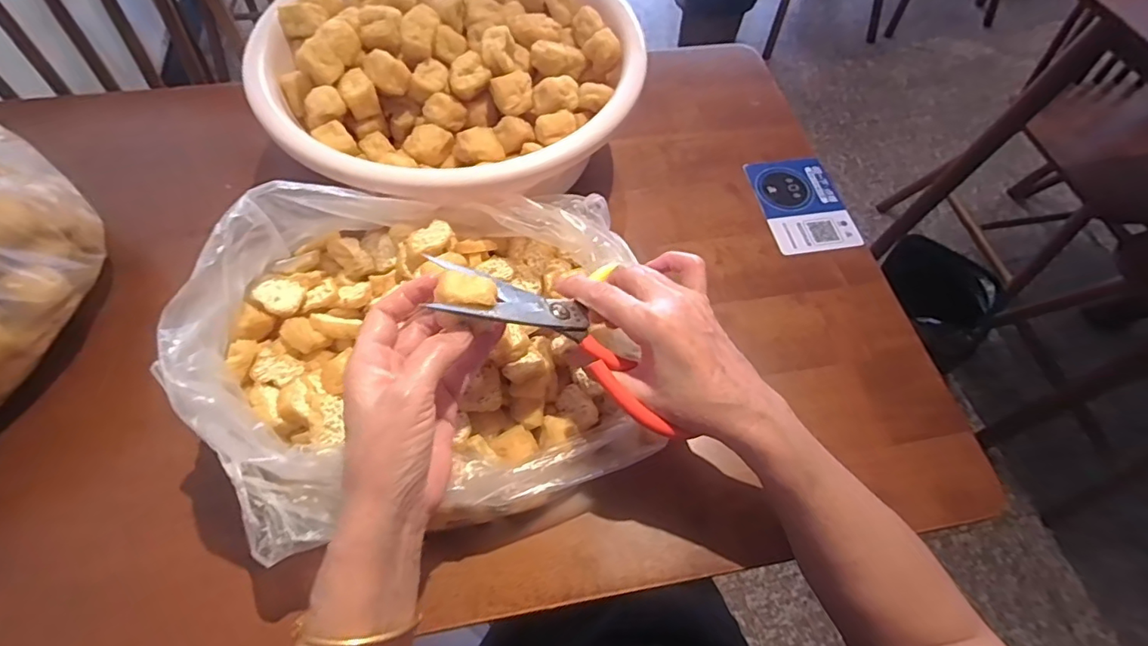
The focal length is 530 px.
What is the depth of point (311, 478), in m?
0.306
